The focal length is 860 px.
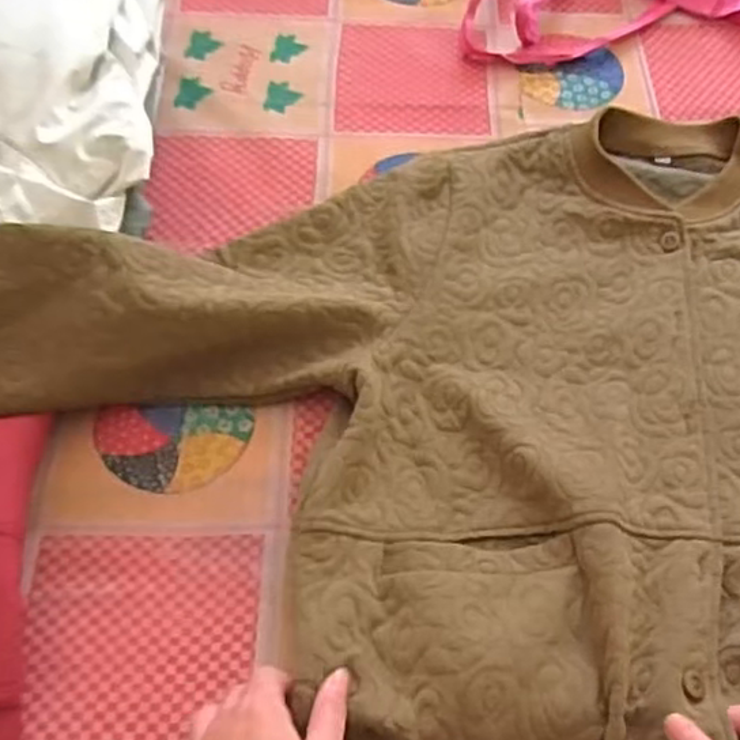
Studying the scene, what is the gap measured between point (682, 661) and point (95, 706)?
36.4cm

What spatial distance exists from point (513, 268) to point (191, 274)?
0.847 feet

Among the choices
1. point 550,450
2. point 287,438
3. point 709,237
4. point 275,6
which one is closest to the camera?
point 550,450

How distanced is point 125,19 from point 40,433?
0.377m

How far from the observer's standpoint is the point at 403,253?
2.363ft

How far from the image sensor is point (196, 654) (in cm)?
57.4

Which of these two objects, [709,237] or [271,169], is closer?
[709,237]

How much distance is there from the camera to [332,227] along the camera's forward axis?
0.753m

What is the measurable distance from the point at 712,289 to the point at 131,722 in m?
0.545

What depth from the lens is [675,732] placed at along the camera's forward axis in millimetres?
463

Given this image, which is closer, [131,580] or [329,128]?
[131,580]

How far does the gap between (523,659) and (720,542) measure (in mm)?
169

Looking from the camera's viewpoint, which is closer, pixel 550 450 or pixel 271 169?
pixel 550 450

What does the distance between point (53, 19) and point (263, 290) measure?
0.917 ft

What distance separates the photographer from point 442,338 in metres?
0.683

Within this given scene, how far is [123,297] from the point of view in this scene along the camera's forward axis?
632mm

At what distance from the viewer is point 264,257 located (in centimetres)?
75.3

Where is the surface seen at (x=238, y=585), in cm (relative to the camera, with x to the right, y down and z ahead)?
(-8.4, 14.6, 59.7)

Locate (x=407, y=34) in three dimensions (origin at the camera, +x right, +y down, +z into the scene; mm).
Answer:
(45, -348, 910)

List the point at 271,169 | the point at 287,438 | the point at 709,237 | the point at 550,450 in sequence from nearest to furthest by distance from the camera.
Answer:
the point at 550,450 → the point at 287,438 → the point at 709,237 → the point at 271,169

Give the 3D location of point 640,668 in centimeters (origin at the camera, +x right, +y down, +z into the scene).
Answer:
(17.0, 18.7, 51.5)

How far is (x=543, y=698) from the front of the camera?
19.70 inches

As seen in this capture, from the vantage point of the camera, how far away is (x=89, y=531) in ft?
2.050
